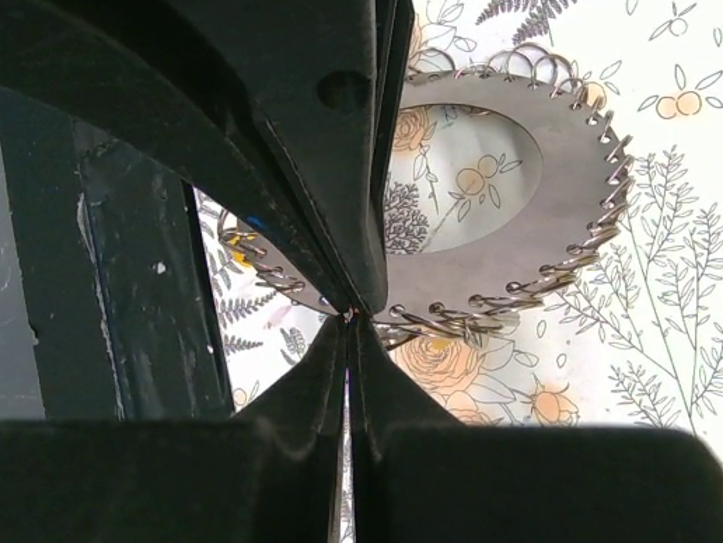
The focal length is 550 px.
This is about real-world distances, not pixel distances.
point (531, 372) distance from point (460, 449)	22.0 centimeters.
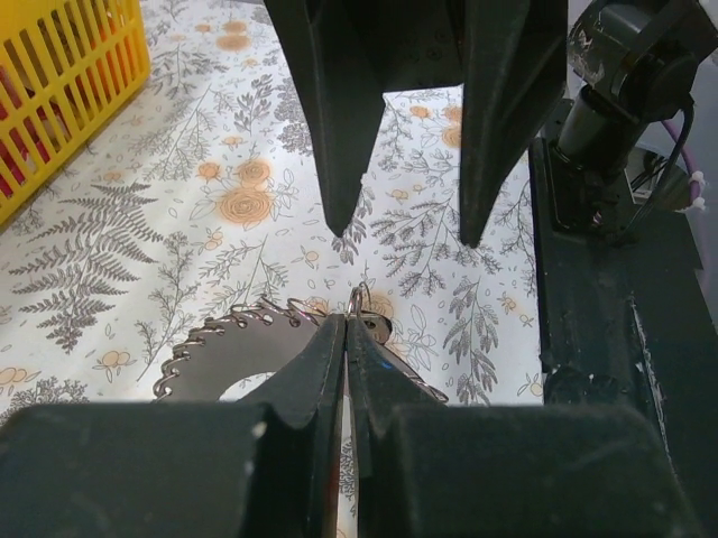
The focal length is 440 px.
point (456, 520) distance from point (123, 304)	31.4 centimeters.
